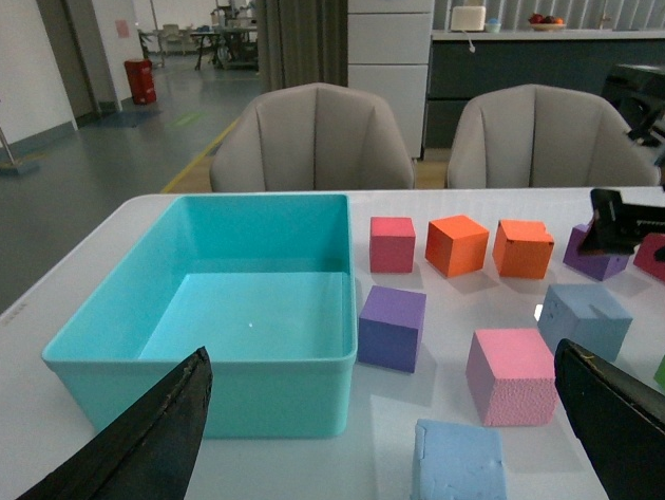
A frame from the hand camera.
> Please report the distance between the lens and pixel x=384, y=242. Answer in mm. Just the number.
577
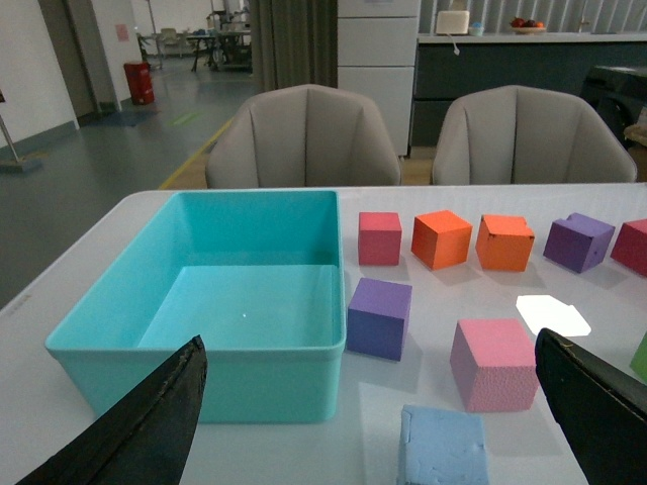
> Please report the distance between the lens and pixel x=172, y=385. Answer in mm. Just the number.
81
